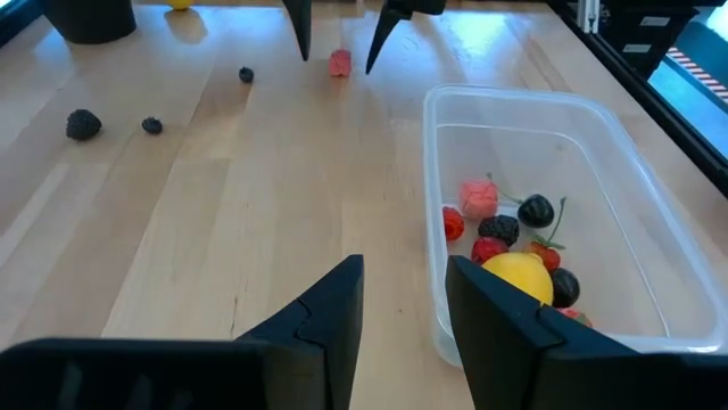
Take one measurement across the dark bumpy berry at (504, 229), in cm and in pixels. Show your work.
Physical size ≈ 2.8 cm
Opposite edges: (481, 221), (518, 234)
Size in the image = √((518 − 481)² + (234 − 221)²) = 39 px
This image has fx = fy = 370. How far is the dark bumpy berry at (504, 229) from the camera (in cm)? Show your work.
Depth = focal length × physical size ÷ size in the image = 370 × 2.8 ÷ 39 = 26.6 cm
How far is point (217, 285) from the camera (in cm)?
24.5
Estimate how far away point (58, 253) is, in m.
0.253
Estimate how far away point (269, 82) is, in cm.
40.8
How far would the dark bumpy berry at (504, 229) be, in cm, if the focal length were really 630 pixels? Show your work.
Depth = focal length × physical size ÷ size in the image = 630 × 2.8 ÷ 39 = 45.2 cm
